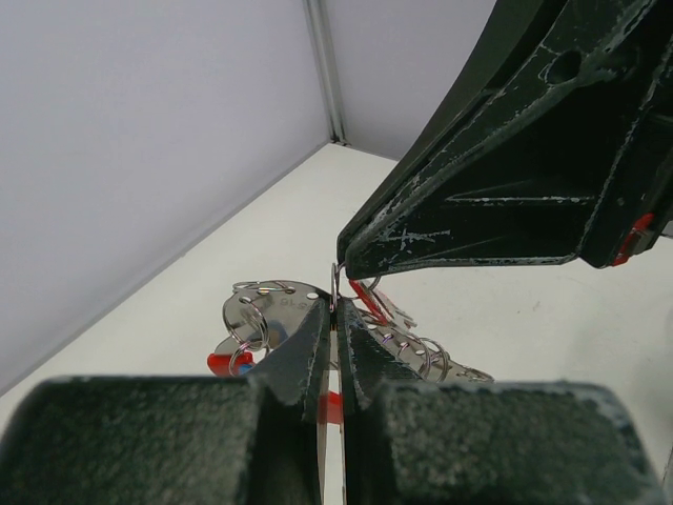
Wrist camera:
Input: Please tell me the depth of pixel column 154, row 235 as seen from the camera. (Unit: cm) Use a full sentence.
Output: The photo places pixel column 154, row 235 at a depth of 70.4 centimeters.
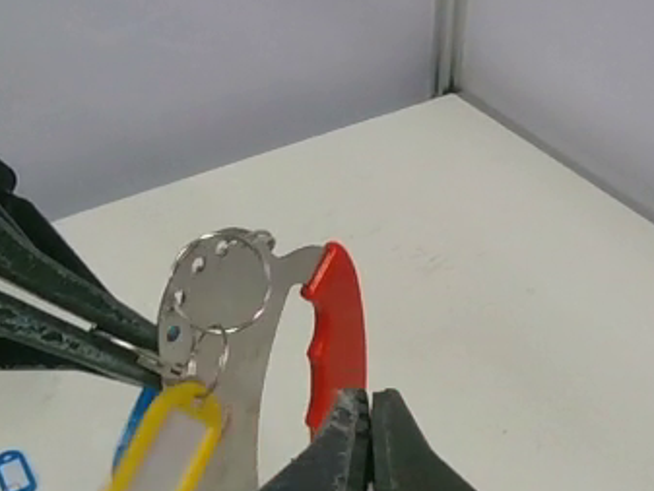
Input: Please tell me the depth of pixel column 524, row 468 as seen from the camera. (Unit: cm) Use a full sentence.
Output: The photo places pixel column 524, row 468 at a depth of 53.2 centimeters.
